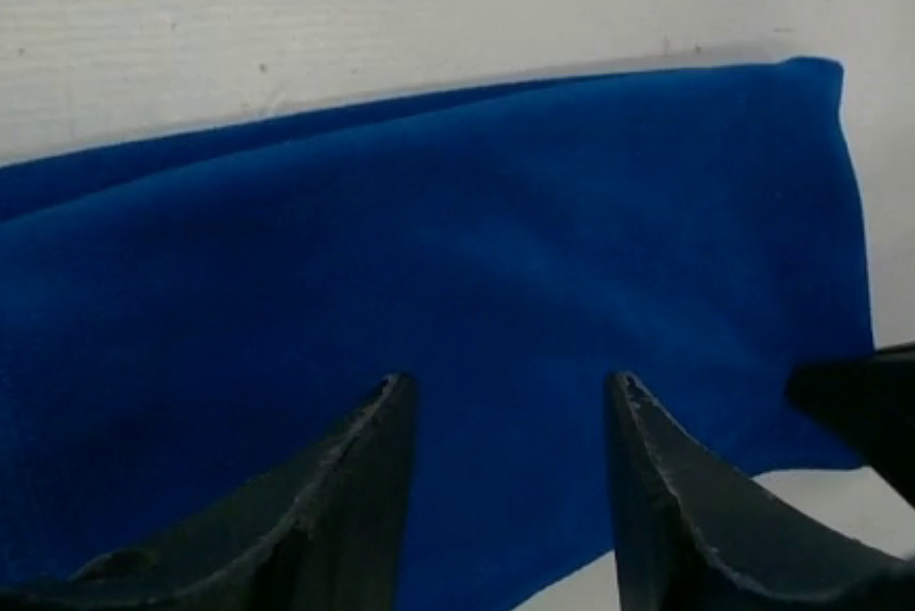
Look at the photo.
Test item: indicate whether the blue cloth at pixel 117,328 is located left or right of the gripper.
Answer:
left
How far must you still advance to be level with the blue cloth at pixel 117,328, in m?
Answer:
0.023
